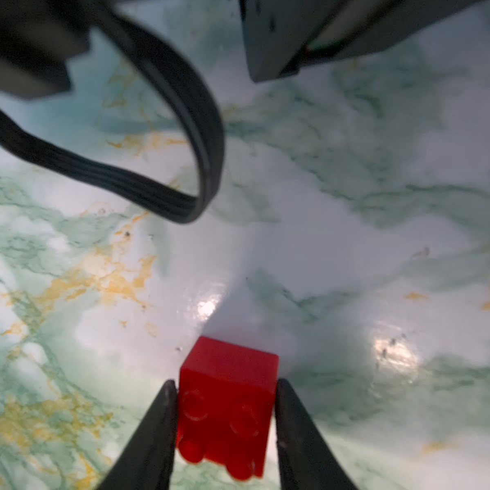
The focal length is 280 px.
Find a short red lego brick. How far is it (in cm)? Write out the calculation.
Location: (228, 374)
Endpoints: (178, 401), (271, 415)
Apparent size = √((271 - 178)² + (415 - 401)²) = 94 px
True size ≈ 2.8 cm
Depth = focal length × true size / apparent size = 280 × 2.8 / 94 = 8.3 cm
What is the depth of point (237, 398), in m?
0.083
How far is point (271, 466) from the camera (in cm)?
11.2
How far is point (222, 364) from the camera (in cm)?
9.1
